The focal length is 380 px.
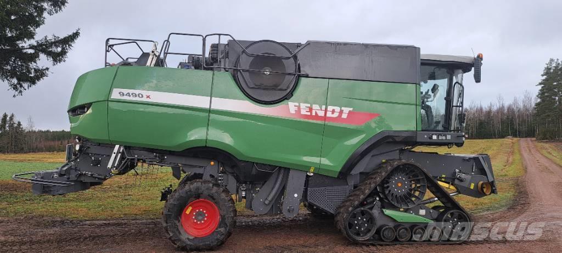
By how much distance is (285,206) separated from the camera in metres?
6.52

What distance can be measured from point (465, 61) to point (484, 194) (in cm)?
265

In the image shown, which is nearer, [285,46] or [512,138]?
[285,46]

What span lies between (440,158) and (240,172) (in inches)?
157

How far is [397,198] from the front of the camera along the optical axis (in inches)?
268

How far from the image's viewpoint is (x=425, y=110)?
7176mm

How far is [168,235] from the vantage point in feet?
19.7

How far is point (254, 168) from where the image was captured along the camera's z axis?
6.59 metres

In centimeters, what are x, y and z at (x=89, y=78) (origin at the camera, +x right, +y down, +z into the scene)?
(-322, -81, 642)

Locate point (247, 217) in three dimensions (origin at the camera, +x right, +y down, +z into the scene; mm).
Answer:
(-787, 2111, 8883)

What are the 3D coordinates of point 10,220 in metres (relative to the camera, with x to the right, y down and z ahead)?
(-5.84, 2.04, 8.22)

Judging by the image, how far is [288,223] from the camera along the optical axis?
8.44 m

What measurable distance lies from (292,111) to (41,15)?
11321 mm

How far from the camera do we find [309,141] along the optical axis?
6.44 m

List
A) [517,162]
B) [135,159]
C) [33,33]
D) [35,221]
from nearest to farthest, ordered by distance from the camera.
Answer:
[135,159] → [35,221] → [33,33] → [517,162]

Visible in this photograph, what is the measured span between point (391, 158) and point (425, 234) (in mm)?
1447

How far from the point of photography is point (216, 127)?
6.16 m

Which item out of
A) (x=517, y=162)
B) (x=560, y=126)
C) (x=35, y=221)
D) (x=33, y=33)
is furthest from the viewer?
(x=560, y=126)

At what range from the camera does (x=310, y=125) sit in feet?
21.1

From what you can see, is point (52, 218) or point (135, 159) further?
point (52, 218)

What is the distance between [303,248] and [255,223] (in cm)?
208

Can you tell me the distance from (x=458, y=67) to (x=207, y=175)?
531 cm

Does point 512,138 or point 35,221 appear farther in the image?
point 512,138
